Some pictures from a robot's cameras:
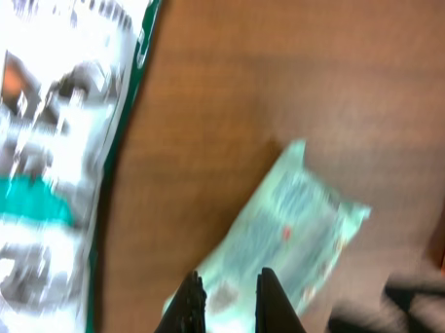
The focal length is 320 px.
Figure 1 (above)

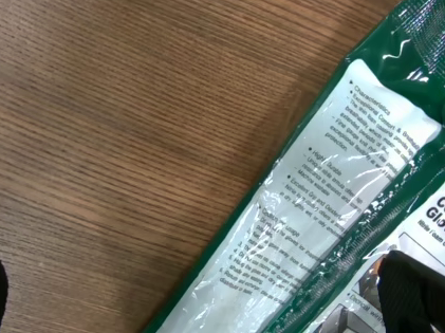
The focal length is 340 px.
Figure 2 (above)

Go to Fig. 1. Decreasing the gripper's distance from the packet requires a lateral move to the right.
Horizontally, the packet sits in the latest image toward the right.
